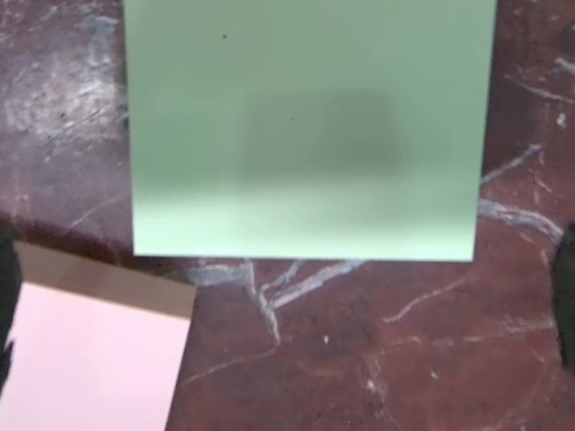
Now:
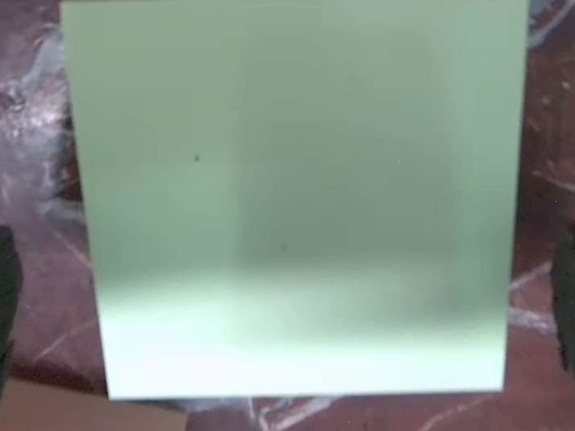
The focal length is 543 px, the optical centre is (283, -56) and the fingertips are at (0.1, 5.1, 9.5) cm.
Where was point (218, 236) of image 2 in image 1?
[232, 122]
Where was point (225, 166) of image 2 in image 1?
[246, 55]
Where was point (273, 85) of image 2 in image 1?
out of view
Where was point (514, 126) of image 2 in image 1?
[488, 34]
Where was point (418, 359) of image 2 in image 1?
[399, 249]
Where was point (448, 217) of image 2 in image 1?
[430, 104]
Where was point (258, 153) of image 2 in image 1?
[275, 43]
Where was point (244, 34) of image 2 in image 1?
out of view
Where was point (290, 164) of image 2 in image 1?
[300, 55]
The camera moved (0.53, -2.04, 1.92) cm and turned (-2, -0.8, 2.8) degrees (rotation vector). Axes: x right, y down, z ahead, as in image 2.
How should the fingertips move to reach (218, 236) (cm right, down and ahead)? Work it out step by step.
Match in image 1: (232, 122)
Lens distortion: small
Corrected for the turn = (232, 122) rotated by (2, 0.8, -2.8) degrees = (248, 103)
Parallax in y = 103 − 236 = -133 px
Pixels from centre = 103 − (-56) = 159 px
Depth = (focal length × move down − pixels from centre × move ahead) ÷ parallax = (543 × (-2.04) − 159 × 1.92) ÷ (-133) = (-1107.72 − 305.28) ÷ (-133) = -1413 ÷ (-133) = 10.6 cm
Right of the camera ≈ -1.3 cm
Down from the camera ≈ 5.3 cm
From the fingertips = (right, down, depth) − fingertips = (-1.3, 5.3, 10.6) − (0.1, 5.1, 9.5) = (-1.4, 0.2, 1.1) cm
Between the fingers? maybe
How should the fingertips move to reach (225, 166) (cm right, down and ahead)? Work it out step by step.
Match in image 1: (246, 55)
Lens distortion: small
Corrected for the turn = (246, 55) rotated by (2, 0.8, -2.8) degrees = (259, 37)
Parallax in y = 37 − 166 = -129 px
Pixels from centre = 37 − (-56) = 93 px
Depth = (focal length × move down − pixels from centre × move ahead) ÷ parallax = (543 × (-2.04) − 93 × 1.92) ÷ (-129) = (-1107.72 − 178.56) ÷ (-129) = -1286.28 ÷ (-129) = 10.0 cm
Right of the camera ≈ -1.1 cm
Down from the camera ≈ 3.8 cm
From the fingertips = (right, down, depth) − fingertips = (-1.1, 3.8, 10.0) − (0.1, 5.1, 9.5) = (-1.2, -1.3, 0.5) cm
Between the fingers? maybe
